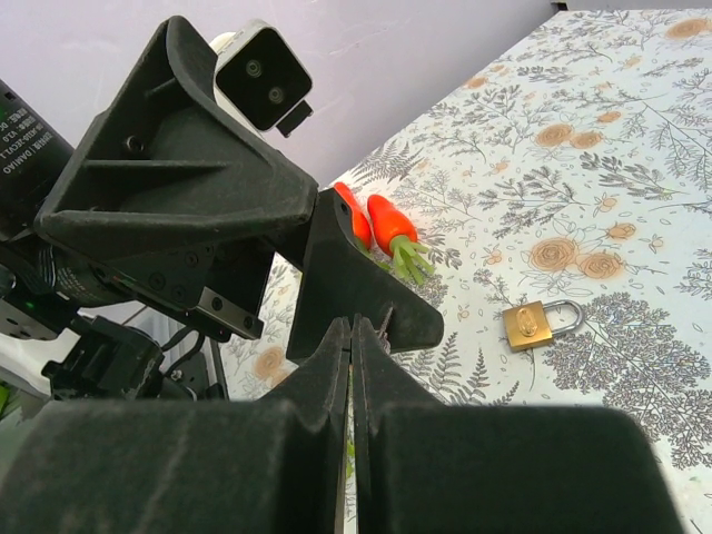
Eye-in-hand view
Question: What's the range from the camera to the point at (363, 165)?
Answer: 66.6 centimetres

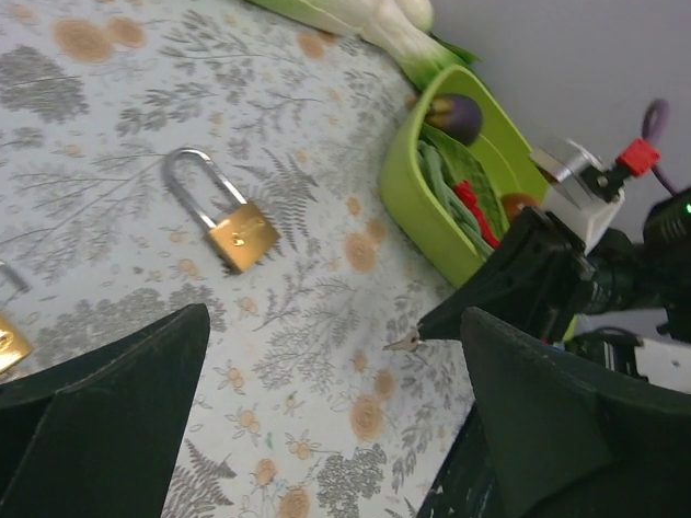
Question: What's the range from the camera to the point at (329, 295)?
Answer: 43.0 centimetres

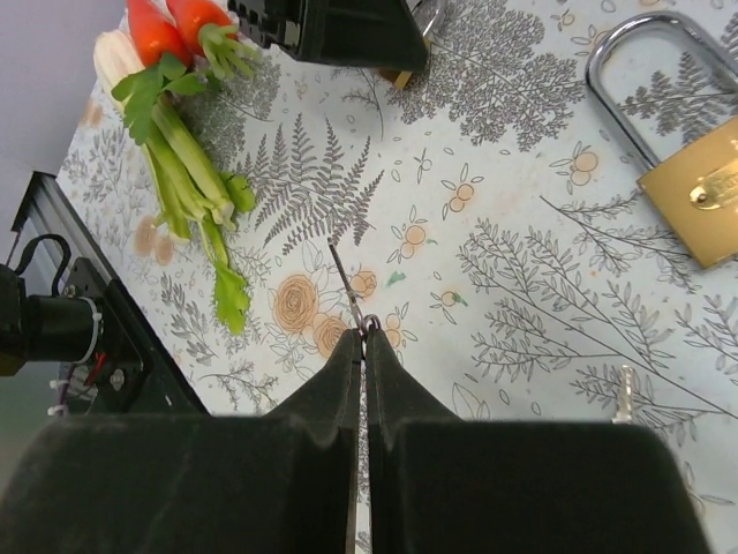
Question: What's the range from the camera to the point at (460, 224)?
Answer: 24.5 centimetres

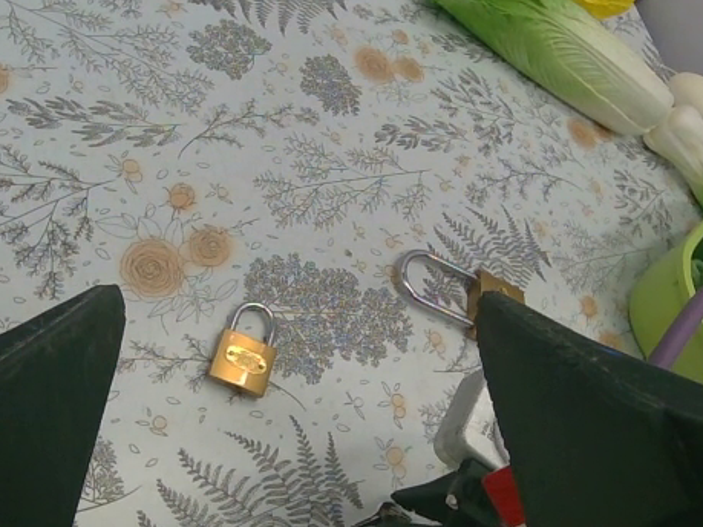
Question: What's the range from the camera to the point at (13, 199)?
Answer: 33.6 centimetres

